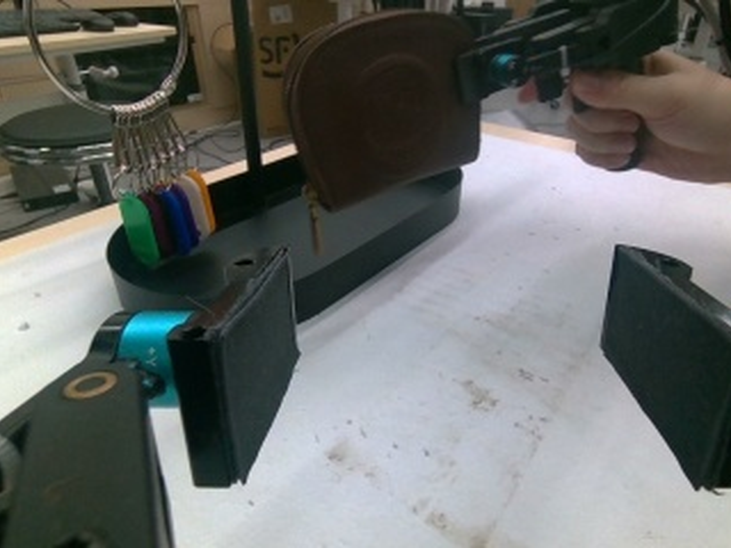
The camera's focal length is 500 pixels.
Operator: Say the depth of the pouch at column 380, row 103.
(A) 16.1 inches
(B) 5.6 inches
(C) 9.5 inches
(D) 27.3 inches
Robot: C
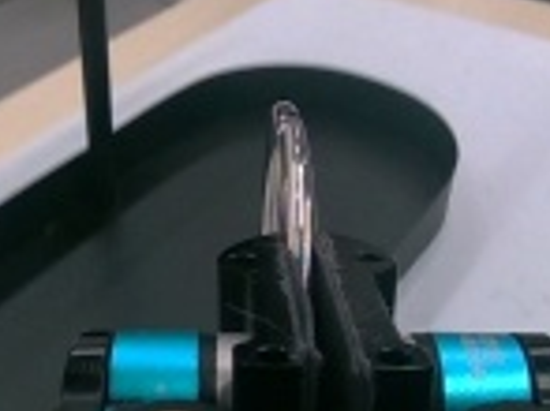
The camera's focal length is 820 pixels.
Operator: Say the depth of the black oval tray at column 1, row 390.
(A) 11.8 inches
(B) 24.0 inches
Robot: A
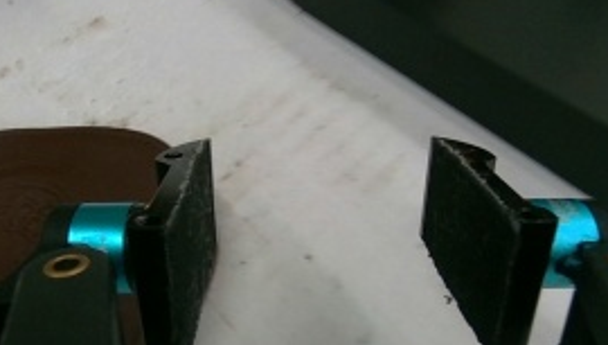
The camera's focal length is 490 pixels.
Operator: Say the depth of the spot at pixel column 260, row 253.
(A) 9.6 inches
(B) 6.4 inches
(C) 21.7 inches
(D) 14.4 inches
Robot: B
